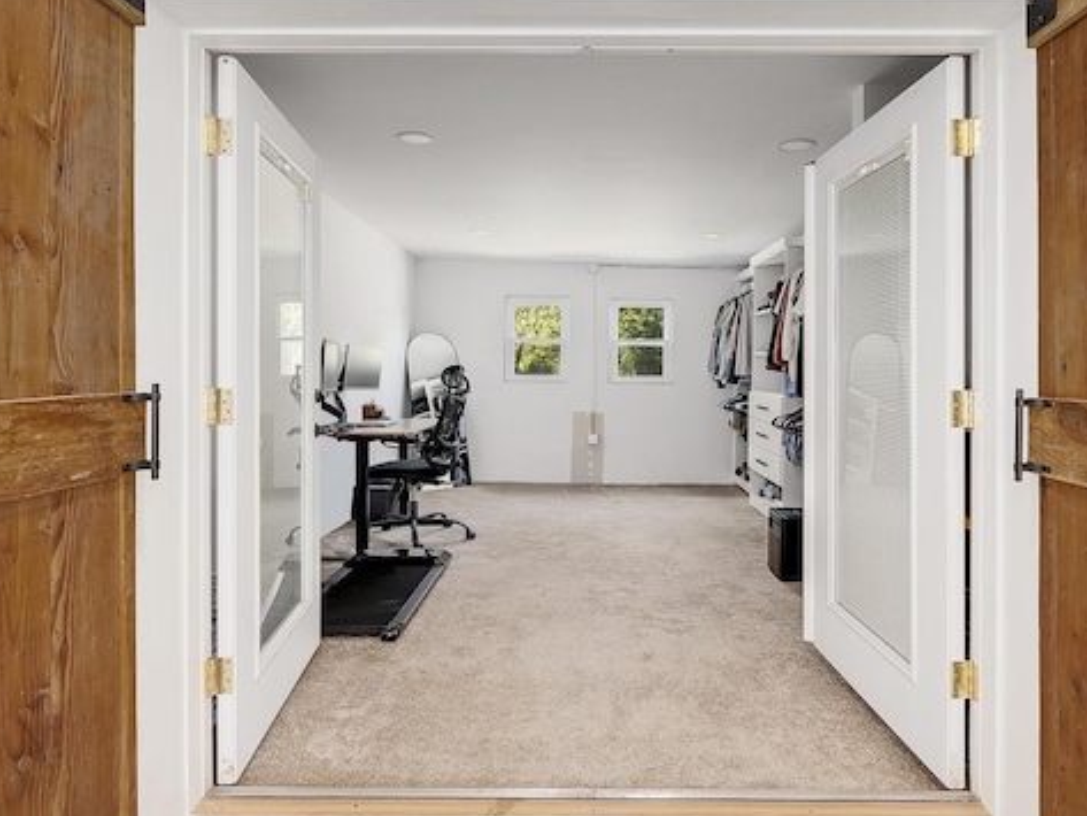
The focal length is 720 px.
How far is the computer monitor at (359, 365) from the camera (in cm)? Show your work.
Edges: (361, 346), (361, 390)
True span ~ 28.5 cm
Span in pixels = 390 - 346 = 44 px
Distance = focal length * true span / span in pixels = 720 * 28.5 / 44 = 466.4 cm
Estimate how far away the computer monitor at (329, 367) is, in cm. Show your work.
Edges: (332, 339), (329, 391)
True span ~ 28.7 cm
Span in pixels = sqrt((332 - 329)**2 + (391 - 339)**2) = 52 px
Distance = focal length * true span / span in pixels = 720 * 28.7 / 52 = 397.4 cm
